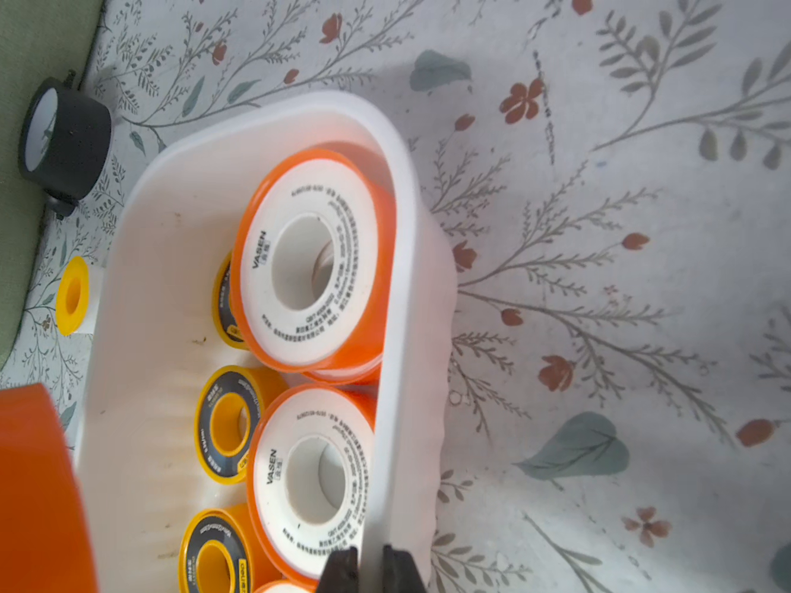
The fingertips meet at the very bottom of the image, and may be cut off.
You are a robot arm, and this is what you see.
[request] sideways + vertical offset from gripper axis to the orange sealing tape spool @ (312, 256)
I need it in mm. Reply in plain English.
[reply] Move 23 millimetres to the left and 49 millimetres up to align with the orange sealing tape spool @ (312, 256).
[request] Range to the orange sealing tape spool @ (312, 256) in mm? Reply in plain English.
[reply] 153 millimetres or so.
